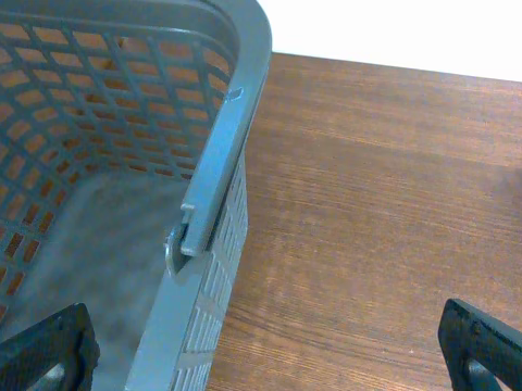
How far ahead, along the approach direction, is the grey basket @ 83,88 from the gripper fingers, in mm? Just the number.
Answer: 276
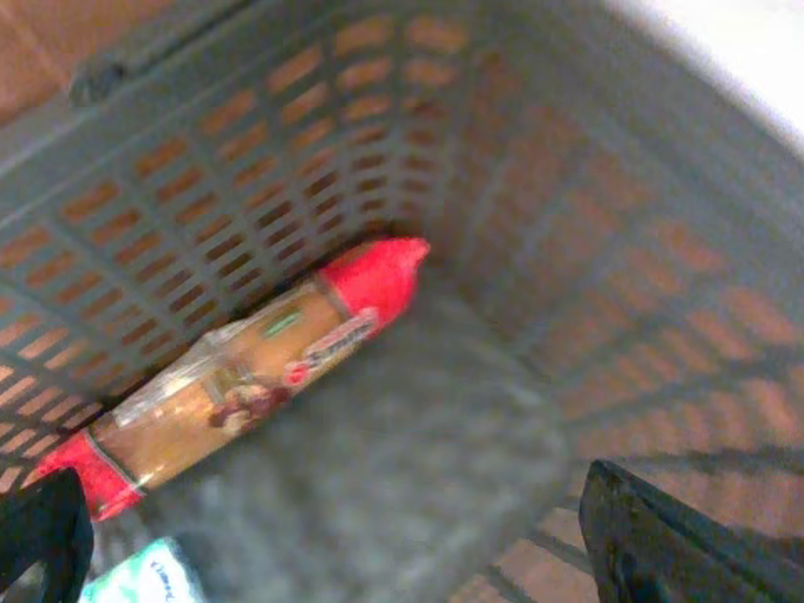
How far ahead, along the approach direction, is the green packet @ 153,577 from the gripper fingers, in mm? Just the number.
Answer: 169
